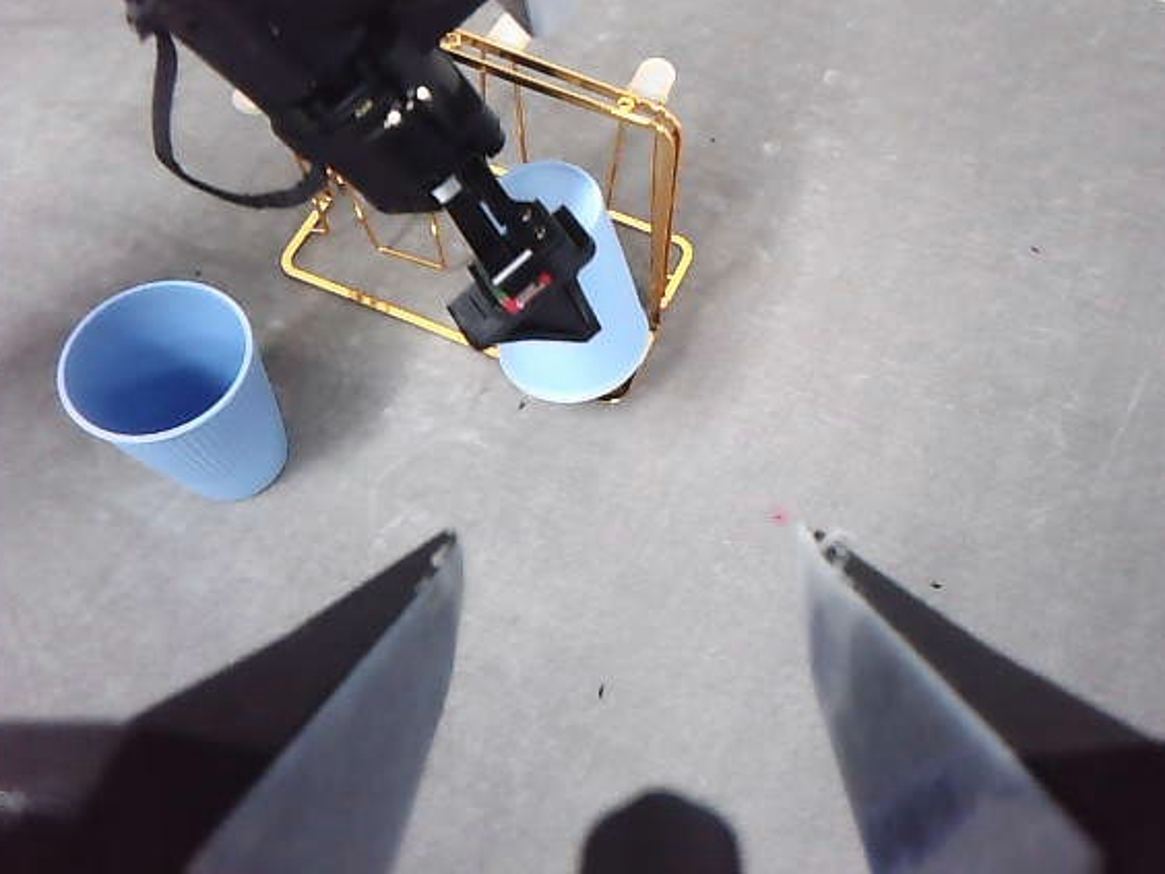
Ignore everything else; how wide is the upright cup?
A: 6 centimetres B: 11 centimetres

B

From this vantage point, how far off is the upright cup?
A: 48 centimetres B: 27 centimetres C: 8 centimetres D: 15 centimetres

A

